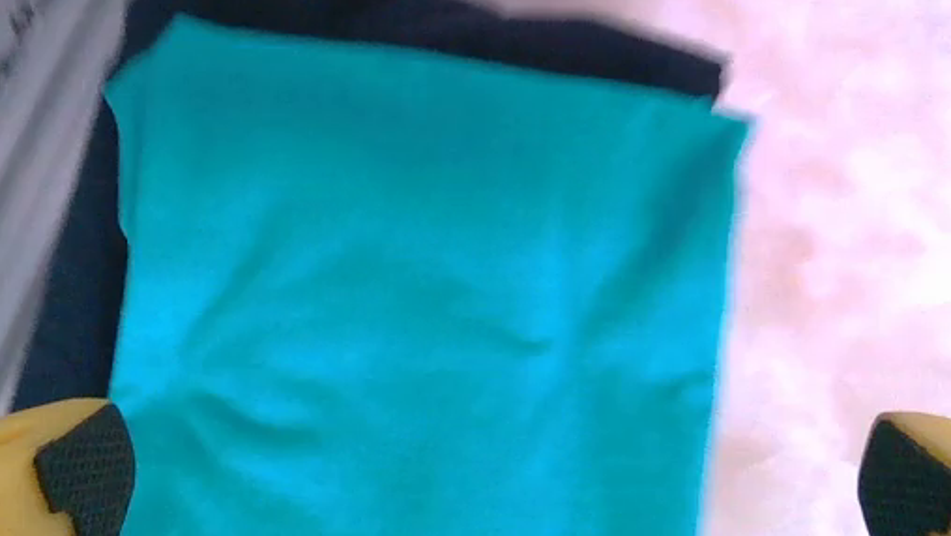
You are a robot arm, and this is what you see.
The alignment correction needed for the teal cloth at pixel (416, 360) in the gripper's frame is 0.019 meters left and 0.047 meters down.
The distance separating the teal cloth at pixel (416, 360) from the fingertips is 0.088 meters.
